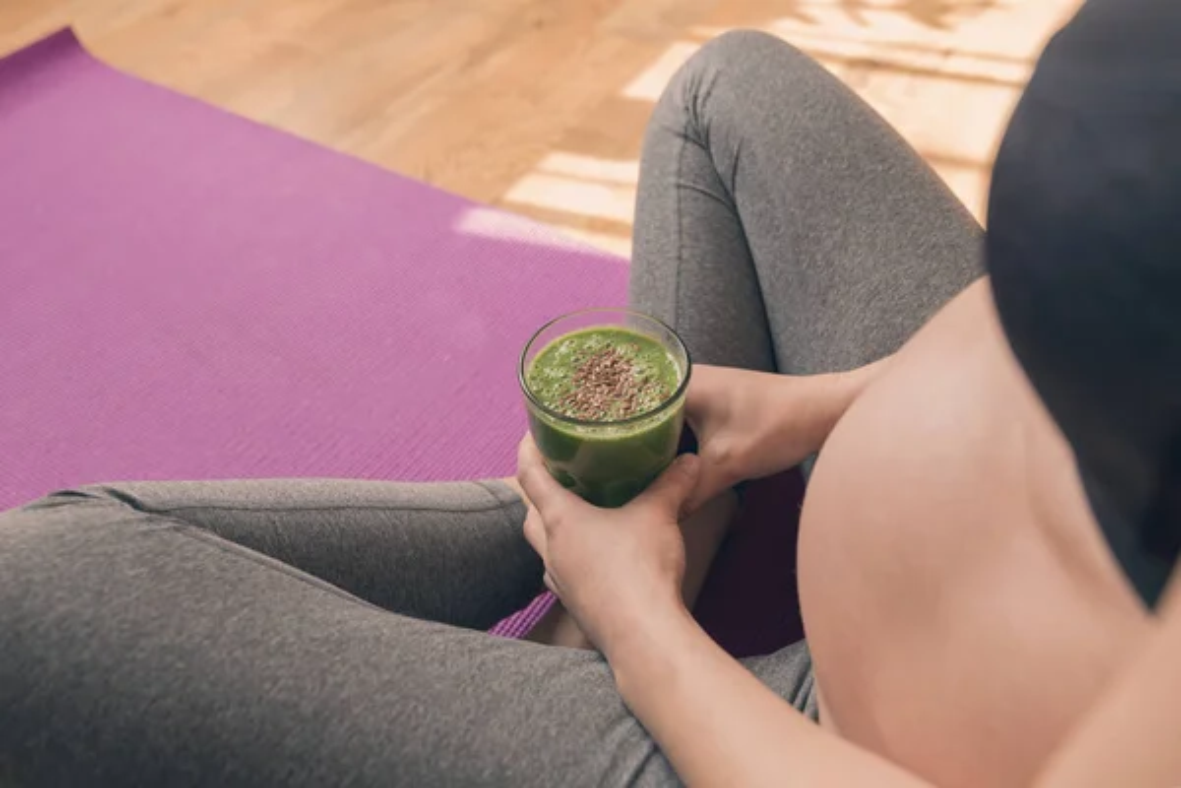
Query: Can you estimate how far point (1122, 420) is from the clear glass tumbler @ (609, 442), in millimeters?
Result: About 241 mm, straight-line.
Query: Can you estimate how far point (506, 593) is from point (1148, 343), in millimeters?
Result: About 387 mm, straight-line.
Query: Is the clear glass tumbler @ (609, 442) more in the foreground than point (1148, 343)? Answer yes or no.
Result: no
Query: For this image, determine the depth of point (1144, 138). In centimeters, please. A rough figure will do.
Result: Its depth is about 58 cm.
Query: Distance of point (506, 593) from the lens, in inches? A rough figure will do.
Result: Around 34 in.
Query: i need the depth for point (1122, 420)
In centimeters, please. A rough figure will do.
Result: Estimated at 58 cm.
